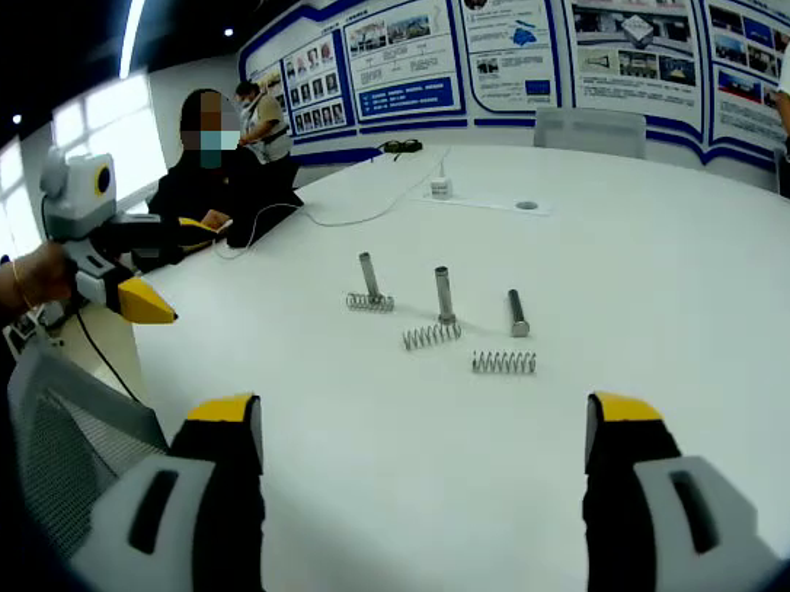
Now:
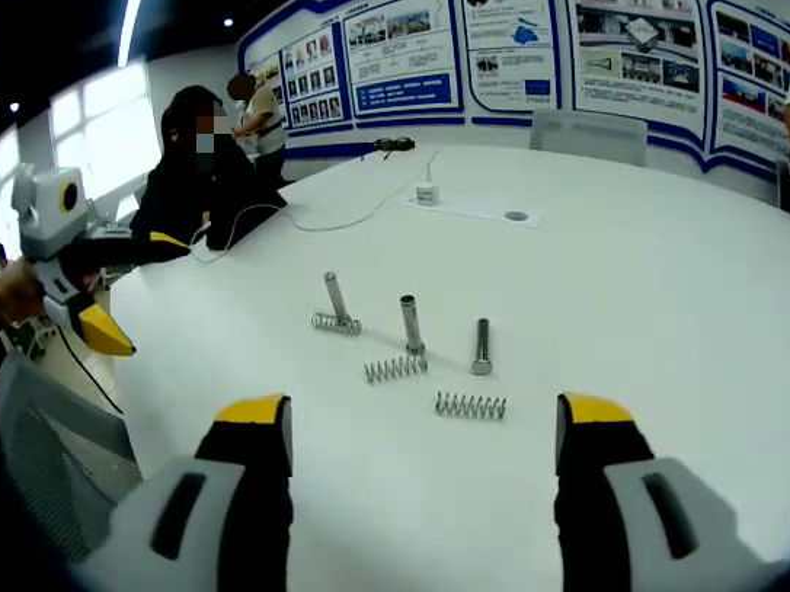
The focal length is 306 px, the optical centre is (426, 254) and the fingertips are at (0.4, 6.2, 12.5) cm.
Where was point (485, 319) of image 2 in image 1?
[514, 290]
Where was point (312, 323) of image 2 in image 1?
[345, 303]
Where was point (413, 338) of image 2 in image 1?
[446, 308]
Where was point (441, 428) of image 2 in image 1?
[479, 386]
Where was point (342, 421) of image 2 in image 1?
[383, 385]
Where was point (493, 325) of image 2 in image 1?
[518, 297]
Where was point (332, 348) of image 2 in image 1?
[366, 323]
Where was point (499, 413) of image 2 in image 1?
[532, 367]
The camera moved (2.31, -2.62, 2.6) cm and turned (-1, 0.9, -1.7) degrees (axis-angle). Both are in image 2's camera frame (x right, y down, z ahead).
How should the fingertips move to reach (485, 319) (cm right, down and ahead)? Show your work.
Match in image 1: (514, 290)
Lens distortion: small
Corrected for the turn = (514, 290) rotated by (1, -0.9, 1.7) degrees = (508, 287)
Parallax in y = 287 - 319 = -32 px
Pixels from centre = 287 - 254 = 33 px
Depth = (focal length * move down - pixels from centre * move ahead) / parallax = (306 * (-2.62) - 33 * 2.6) / (-32) = (-801.72 - 85.8) / (-32) = -887.52 / (-32) = 27.7 cm
Right of the camera ~ 5.5 cm
Down from the camera ~ 6.0 cm
From the fingertips = (right, down, depth) - fingertips = (5.5, 6.0, 27.7) - (0.4, 6.2, 12.5) = (5.1, -0.2, 15.2) cm
Between the fingers? no
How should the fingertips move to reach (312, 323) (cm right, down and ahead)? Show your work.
Match in image 1: (345, 303)
Lens distortion: too large to triangulate
Depth by eye ~ 30.2 cm
Right of the camera ~ -12.1 cm
Down from the camera ~ 7.3 cm
From the fingertips = (right, down, depth) - fingertips = (-12.1, 7.3, 30.2) - (0.4, 6.2, 12.5) = (-12.5, 1.1, 17.7) cm
Between the fingers? no
